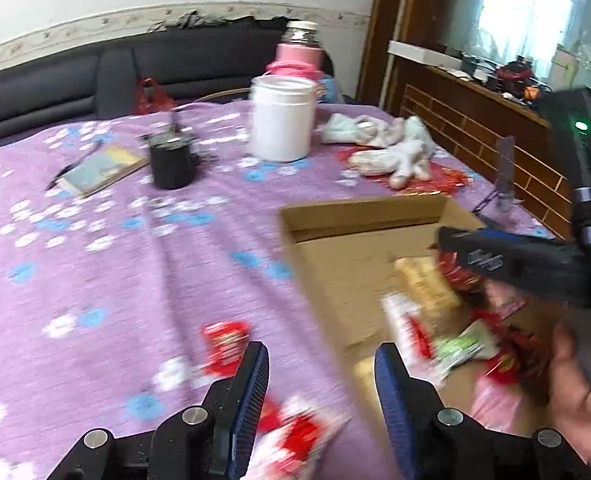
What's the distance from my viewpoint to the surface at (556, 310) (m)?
~0.240 m
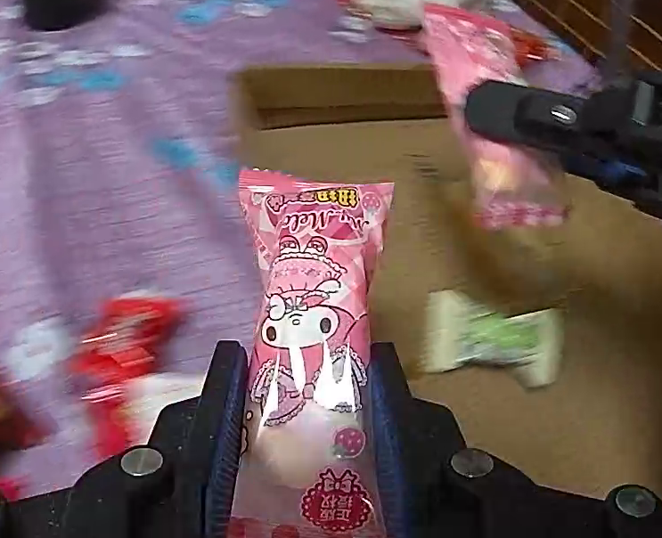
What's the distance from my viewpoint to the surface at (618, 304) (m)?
~0.277 m
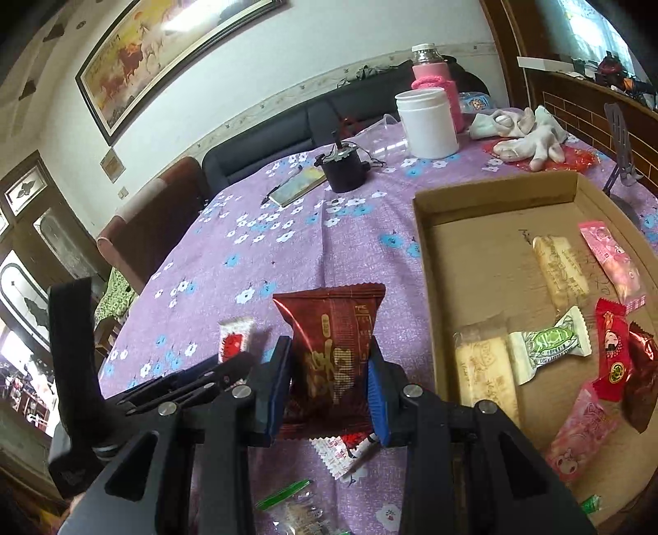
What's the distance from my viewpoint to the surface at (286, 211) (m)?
~0.402 m
